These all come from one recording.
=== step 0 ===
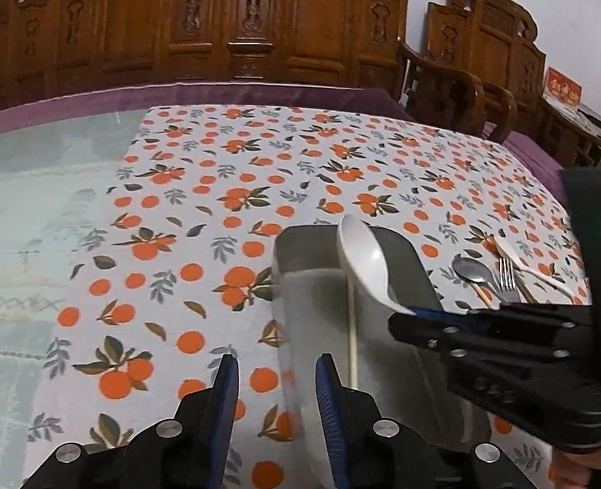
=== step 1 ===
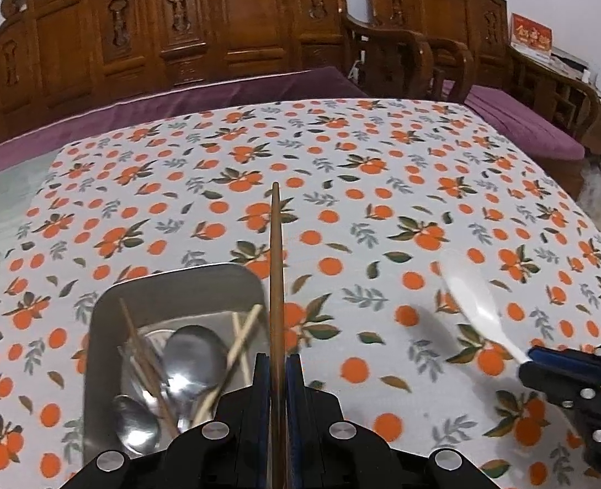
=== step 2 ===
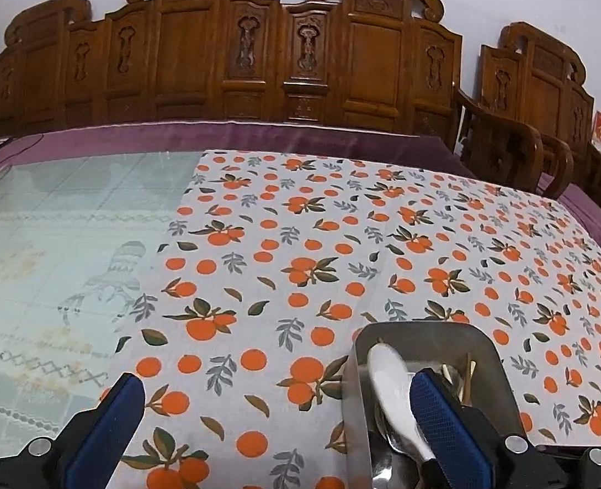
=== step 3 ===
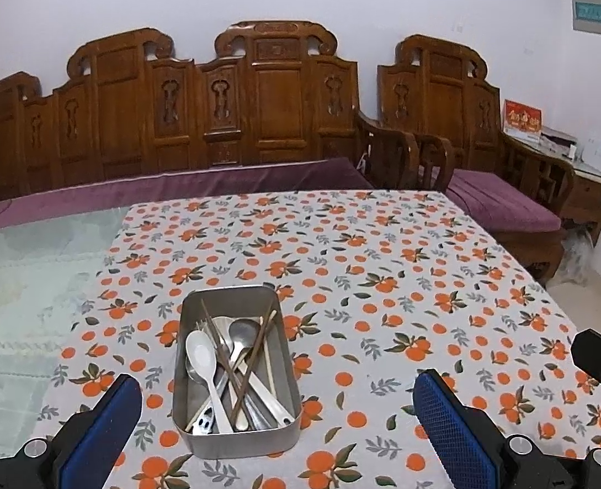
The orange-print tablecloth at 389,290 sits 20.8 in from the camera.
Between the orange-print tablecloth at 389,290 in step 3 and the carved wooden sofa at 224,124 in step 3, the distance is 44.6 in.
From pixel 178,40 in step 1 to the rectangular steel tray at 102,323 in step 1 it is 45.4 in.
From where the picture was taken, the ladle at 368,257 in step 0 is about 9.3 in away.
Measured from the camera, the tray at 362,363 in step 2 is 8.9 in away.
